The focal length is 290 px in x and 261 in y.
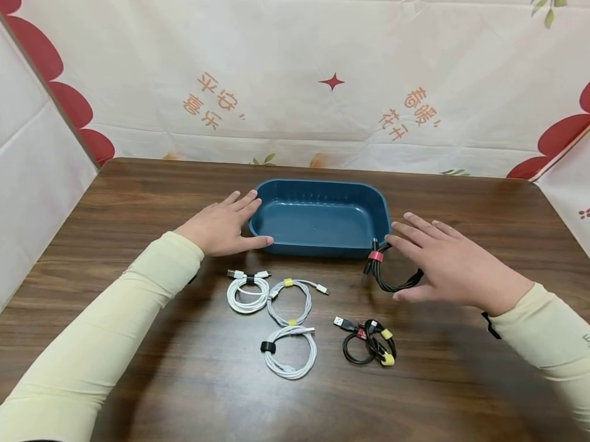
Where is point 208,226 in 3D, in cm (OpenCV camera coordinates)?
(-12.3, 0.9, 41.2)

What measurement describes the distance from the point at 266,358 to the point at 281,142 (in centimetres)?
45.0

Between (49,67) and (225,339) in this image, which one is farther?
(49,67)

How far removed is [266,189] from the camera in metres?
0.554

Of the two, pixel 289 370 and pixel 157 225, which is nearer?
pixel 289 370

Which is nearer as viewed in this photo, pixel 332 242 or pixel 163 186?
pixel 332 242

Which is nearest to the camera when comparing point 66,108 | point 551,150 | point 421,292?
point 421,292

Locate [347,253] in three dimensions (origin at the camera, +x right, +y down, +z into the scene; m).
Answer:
(0.089, 0.061, 0.497)

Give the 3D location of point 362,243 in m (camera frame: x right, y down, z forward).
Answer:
(0.117, 0.043, 0.512)

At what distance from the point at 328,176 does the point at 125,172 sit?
46.4 centimetres

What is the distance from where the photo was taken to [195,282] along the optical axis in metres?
0.487

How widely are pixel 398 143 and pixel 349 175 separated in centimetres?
12.6

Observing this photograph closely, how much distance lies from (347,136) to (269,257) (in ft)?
1.048

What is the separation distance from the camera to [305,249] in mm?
516

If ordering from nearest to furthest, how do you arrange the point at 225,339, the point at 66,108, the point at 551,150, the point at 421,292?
the point at 421,292 < the point at 225,339 < the point at 66,108 < the point at 551,150

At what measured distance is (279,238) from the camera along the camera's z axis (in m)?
0.531

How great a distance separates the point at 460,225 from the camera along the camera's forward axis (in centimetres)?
58.0

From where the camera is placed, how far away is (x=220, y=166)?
68.5 centimetres

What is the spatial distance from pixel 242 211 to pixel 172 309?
205 mm

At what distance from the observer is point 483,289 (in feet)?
1.069

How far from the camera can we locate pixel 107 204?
0.589 m

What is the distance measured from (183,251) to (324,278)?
24.2 centimetres

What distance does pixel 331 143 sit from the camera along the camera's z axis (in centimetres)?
62.5
